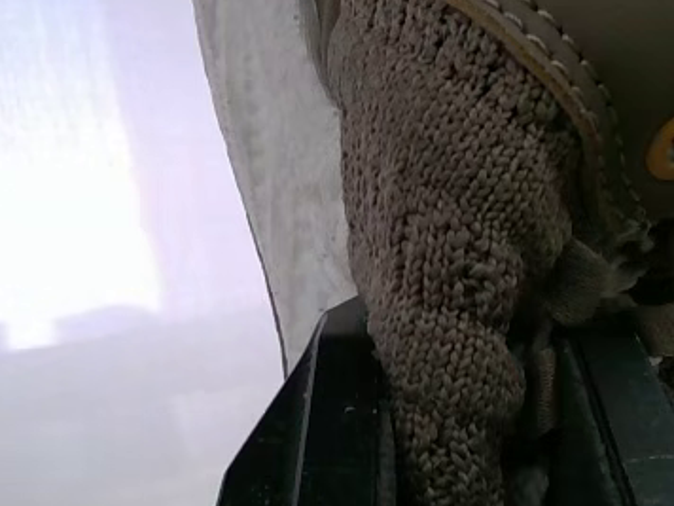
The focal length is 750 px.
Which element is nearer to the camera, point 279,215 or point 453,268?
point 453,268

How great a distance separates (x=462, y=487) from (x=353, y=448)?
0.040 feet

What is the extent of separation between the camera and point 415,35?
0.070 metres

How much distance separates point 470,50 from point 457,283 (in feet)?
0.069

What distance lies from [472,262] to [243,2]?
0.240ft

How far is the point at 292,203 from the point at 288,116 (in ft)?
0.043

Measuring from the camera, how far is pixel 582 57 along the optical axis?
0.065 metres

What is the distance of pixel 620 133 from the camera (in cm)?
6.6

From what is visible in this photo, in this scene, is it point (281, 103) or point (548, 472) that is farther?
point (281, 103)

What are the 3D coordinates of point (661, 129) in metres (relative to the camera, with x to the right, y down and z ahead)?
(0.029, -0.011, 0.065)

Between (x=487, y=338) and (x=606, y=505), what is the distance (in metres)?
0.018

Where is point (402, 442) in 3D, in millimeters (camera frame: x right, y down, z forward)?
(6, 18, 70)

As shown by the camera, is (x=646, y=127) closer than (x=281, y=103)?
Yes

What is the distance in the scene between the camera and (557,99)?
0.065m

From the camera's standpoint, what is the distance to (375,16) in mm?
72

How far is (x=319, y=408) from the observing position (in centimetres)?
6.8

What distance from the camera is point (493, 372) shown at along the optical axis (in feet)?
0.227

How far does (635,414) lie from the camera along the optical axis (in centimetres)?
6.6

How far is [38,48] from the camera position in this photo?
0.470 m

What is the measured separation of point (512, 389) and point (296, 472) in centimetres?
2.2

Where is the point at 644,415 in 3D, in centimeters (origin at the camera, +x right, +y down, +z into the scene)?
(2.8, 1.5, 6.6)
